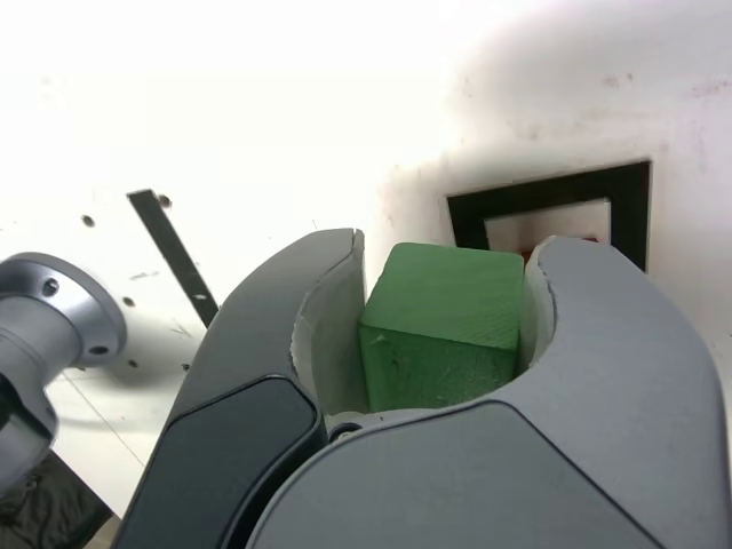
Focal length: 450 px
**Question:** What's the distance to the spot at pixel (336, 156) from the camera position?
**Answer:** 23.7 cm.

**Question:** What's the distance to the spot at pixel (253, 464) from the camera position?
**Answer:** 6.2 cm.

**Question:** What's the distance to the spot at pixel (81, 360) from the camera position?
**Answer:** 34.4 cm.

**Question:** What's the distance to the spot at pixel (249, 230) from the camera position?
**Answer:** 27.4 cm.

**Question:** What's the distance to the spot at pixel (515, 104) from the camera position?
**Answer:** 20.6 cm.

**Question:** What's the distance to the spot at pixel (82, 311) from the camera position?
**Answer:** 32.1 cm.

